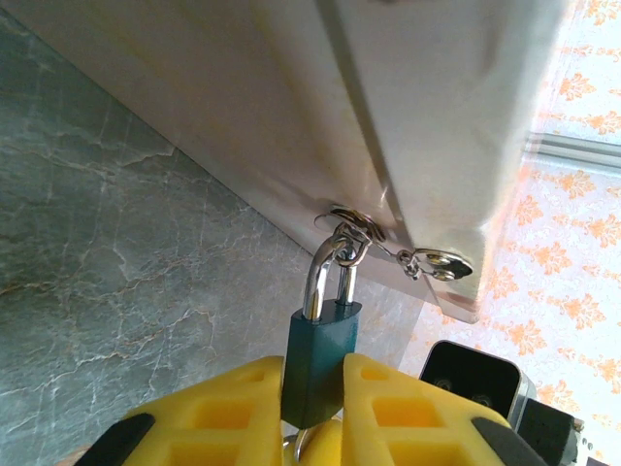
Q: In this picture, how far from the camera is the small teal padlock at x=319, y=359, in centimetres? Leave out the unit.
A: 8.3
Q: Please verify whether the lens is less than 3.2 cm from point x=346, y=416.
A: No
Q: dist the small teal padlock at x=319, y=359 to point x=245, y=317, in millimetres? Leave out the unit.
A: 89
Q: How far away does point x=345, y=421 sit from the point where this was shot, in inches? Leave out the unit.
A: 2.7
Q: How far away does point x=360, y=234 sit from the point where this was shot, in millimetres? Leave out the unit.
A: 89
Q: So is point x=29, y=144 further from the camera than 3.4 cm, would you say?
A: Yes
